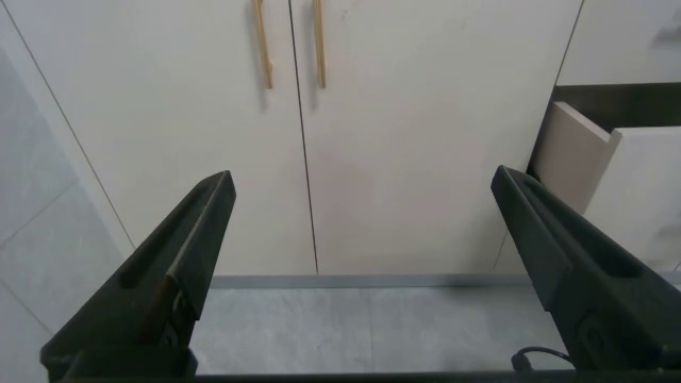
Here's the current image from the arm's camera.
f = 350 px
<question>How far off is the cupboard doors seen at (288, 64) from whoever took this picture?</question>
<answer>about 527 mm</answer>
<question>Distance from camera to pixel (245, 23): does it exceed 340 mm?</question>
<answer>yep</answer>
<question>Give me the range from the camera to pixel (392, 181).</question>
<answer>about 659 mm</answer>
